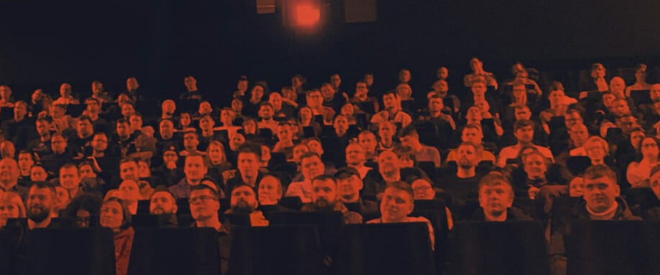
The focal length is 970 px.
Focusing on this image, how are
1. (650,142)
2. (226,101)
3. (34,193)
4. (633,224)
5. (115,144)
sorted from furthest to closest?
(226,101) → (115,144) → (650,142) → (34,193) → (633,224)

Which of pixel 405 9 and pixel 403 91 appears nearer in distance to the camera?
pixel 403 91

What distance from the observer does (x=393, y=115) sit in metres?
9.40

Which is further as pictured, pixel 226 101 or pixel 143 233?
pixel 226 101

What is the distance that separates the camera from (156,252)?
4043mm

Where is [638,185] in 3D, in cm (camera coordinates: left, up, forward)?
(-191, -31, 642)

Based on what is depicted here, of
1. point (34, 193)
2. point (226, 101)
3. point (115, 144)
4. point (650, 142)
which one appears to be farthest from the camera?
point (226, 101)

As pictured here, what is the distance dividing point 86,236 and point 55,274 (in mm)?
211

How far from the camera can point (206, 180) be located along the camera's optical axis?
591 centimetres

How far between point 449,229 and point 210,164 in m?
3.20

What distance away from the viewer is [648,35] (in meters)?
12.1

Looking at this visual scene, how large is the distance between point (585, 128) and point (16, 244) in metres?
4.93

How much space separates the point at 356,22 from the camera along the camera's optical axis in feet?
40.0

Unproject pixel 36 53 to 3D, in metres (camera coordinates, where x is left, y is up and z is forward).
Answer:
(3.77, 1.09, 12.21)

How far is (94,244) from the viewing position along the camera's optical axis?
13.2ft

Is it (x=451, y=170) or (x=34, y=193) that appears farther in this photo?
(x=451, y=170)

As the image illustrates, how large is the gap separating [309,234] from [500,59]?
27.8 ft

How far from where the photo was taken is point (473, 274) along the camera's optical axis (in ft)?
13.0

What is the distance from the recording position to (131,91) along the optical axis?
10612 millimetres

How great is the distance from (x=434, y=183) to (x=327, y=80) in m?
5.56

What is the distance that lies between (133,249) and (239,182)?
2.52m

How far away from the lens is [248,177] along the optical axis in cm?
642

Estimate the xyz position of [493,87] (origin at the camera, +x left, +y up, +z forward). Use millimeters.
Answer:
(-1722, 523, 10756)
